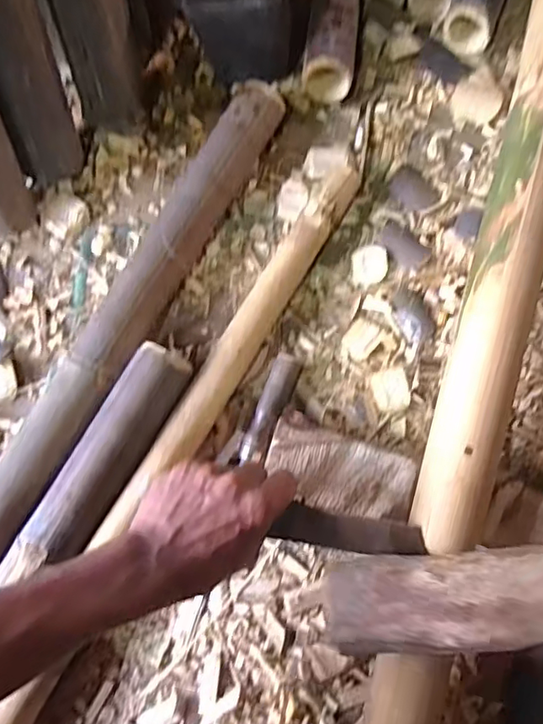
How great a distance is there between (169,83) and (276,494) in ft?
1.717

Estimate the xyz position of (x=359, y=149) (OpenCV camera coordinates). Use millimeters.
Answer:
(104, -244, 642)

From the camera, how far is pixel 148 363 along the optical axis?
0.535 m

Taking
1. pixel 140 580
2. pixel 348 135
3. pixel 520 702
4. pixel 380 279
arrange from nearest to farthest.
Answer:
pixel 140 580
pixel 520 702
pixel 380 279
pixel 348 135

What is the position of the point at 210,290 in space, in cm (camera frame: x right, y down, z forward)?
(-6.2, -7.7, 62.2)

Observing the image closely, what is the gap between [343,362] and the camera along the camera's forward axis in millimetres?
576

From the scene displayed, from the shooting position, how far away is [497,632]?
34.2cm

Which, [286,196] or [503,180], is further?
[286,196]

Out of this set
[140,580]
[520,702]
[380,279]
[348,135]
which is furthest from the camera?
[348,135]

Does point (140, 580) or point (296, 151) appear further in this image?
point (296, 151)

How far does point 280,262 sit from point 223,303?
0.273 feet

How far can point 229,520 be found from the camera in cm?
40.3

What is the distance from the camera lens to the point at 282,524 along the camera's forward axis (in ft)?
1.412

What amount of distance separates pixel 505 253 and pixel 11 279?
0.519 meters

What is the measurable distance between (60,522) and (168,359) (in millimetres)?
170

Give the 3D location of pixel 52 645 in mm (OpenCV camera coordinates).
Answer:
(-131, 173, 356)

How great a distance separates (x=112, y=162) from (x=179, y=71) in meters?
0.140

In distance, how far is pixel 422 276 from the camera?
0.582 m

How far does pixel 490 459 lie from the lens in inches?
17.12

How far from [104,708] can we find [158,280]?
401mm

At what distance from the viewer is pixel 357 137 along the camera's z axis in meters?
0.647

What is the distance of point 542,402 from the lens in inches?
21.00
